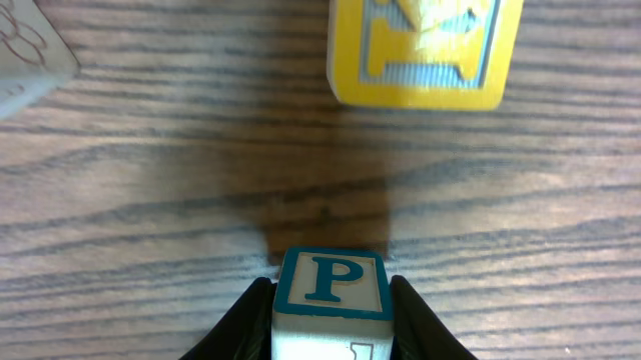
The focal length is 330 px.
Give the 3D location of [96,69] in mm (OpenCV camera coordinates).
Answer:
(-59, -29, 84)

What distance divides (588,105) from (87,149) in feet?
0.462

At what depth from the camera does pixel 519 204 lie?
0.099 metres

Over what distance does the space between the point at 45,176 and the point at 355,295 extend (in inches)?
3.74

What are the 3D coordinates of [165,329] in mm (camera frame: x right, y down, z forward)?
(-56, 53, 115)

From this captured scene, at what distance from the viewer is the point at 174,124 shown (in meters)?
0.090

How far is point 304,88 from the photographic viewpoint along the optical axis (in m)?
0.087

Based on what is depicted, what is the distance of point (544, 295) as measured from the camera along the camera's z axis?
112 millimetres

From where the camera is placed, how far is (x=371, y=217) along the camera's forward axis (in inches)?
3.95

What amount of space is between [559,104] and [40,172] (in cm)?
14.9

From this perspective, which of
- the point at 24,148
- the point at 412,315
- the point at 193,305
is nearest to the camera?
the point at 412,315

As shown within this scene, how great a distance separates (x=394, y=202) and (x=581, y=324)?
3.43 inches

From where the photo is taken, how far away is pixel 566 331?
0.386 feet

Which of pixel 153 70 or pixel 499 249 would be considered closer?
pixel 153 70

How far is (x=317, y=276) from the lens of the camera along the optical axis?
87mm

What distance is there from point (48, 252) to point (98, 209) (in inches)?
0.98

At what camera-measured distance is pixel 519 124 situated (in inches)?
3.57

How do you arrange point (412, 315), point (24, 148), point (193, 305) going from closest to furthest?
point (412, 315)
point (24, 148)
point (193, 305)

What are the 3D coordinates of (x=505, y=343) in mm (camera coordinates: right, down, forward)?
(68, 61, 120)

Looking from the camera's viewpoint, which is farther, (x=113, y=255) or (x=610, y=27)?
(x=113, y=255)

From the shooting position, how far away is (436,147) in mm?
93

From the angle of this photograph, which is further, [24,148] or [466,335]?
[466,335]

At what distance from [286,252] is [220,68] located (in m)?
0.054
